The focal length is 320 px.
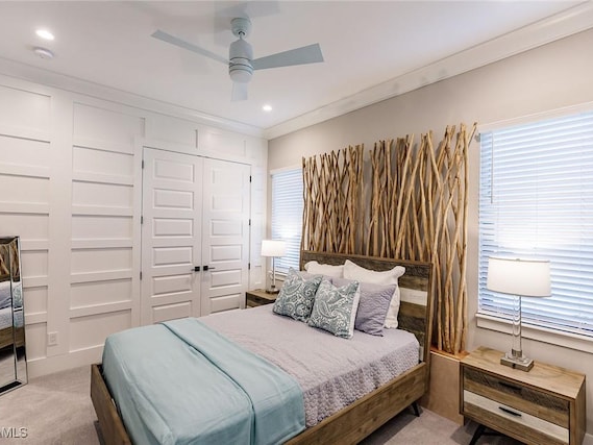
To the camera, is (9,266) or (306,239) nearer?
(9,266)

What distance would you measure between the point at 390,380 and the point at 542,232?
1.52 m

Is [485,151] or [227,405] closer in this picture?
[227,405]

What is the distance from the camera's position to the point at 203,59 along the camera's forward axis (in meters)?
2.71

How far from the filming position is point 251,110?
3.92 m

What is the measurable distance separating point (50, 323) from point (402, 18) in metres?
4.03

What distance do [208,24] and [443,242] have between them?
2.52 metres

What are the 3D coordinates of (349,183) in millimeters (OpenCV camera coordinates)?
(587, -427, 3512)

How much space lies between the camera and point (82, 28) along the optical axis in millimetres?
2291

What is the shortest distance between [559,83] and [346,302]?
2162 mm

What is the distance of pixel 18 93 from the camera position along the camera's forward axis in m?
2.86

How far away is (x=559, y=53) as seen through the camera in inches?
88.2

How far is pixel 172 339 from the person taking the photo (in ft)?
7.28

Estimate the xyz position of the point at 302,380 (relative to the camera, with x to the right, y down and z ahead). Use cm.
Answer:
(3, 89, 177)

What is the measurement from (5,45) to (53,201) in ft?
4.41

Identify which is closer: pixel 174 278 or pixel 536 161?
pixel 536 161

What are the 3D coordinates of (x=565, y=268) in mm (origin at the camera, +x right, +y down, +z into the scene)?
(1834, 314, 2199)

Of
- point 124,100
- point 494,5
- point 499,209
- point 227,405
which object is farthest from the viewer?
point 124,100

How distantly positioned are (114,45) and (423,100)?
2.70 m

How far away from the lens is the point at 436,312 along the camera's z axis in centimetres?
278

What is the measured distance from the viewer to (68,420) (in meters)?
2.34

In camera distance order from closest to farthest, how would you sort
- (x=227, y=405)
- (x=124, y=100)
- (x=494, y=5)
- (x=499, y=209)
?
(x=227, y=405) < (x=494, y=5) < (x=499, y=209) < (x=124, y=100)

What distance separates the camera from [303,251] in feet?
12.7
